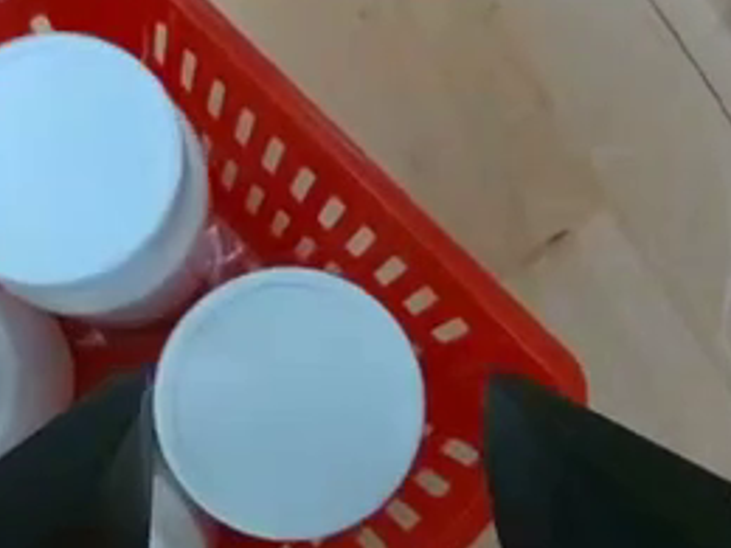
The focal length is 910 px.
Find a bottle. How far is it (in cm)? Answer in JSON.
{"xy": [288, 400], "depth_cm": 11.9}
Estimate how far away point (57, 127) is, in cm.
12.5
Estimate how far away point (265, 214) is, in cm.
17.2
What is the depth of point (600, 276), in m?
0.19
